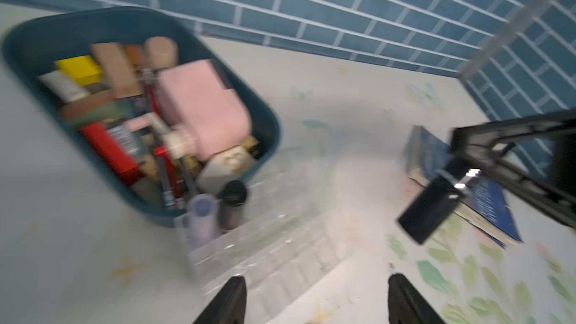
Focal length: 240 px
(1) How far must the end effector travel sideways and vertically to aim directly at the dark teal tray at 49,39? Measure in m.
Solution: 0.276 m left, 0.065 m up
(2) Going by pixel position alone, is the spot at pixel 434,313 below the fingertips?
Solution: yes
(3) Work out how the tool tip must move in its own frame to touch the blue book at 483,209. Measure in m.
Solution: 0.284 m right, 0.193 m down, 0.254 m forward
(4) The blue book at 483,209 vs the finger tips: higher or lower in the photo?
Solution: higher
